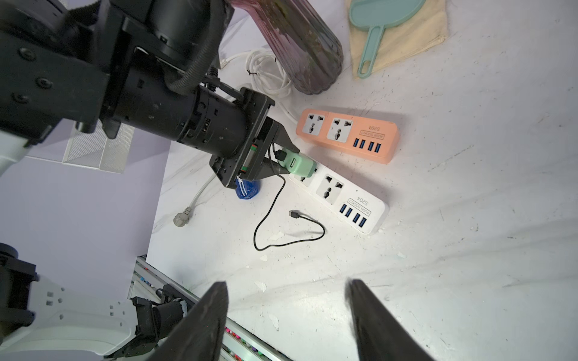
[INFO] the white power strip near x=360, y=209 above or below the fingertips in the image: above
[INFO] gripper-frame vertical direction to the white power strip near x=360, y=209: down
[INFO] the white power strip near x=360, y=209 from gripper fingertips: 215 millimeters
